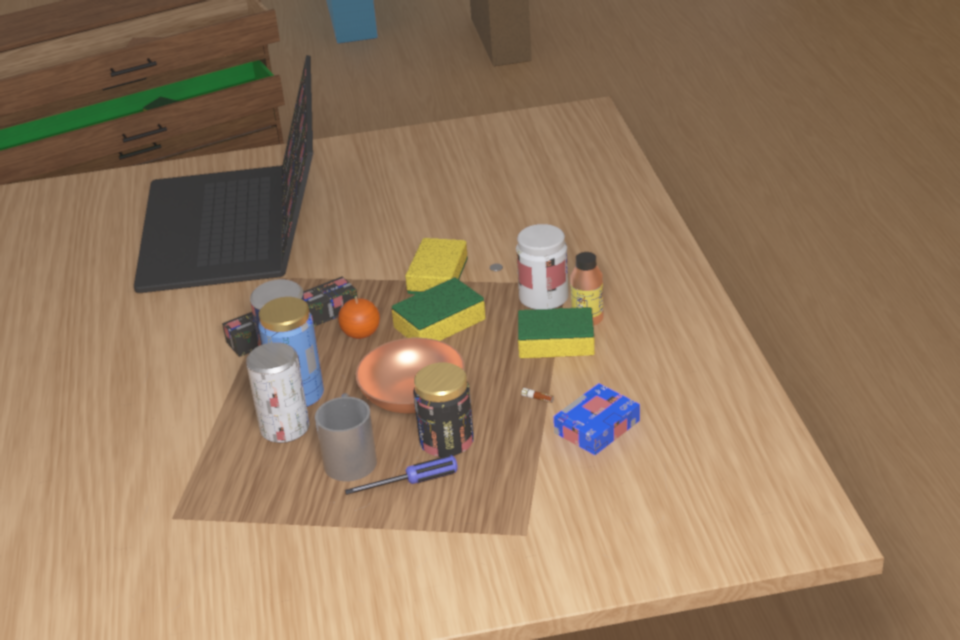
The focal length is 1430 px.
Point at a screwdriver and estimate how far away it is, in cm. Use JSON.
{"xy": [416, 473], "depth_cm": 179.1}
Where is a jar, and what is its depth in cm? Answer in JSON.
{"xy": [443, 409], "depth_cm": 179.1}
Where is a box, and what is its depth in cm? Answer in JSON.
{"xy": [596, 418], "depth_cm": 184.1}
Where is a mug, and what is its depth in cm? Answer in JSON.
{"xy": [346, 438], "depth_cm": 177.9}
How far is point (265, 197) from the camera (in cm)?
240.0
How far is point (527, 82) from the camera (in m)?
4.076
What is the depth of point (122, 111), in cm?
361.9
